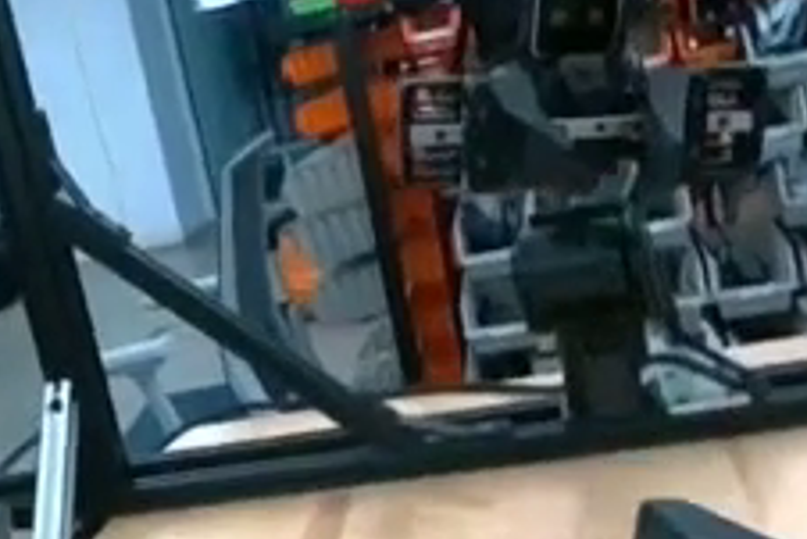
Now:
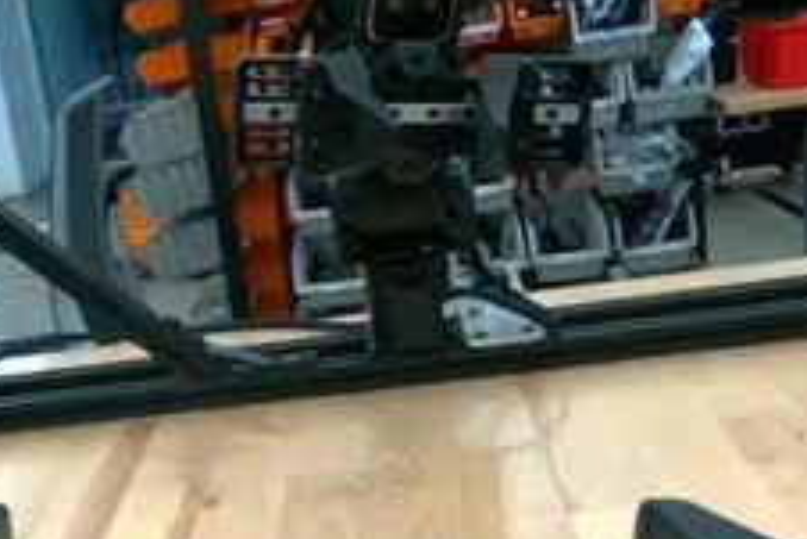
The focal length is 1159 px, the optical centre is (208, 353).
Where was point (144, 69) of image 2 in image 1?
[304, 120]
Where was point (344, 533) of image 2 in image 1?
out of view
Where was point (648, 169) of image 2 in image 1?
out of view
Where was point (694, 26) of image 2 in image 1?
out of view
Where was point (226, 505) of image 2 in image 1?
out of view
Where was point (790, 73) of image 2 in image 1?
out of view
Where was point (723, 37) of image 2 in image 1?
out of view
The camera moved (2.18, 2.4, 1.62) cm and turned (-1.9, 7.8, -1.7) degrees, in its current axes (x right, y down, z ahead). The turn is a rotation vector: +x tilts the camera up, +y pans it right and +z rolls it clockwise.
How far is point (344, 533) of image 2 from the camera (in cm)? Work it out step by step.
Match in image 1: out of view, so can't triangulate
Depth by eye ≈ 57.4 cm
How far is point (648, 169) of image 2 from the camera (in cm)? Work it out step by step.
Match in image 1: out of view, so can't triangulate
Depth by eye ≈ 230.3 cm
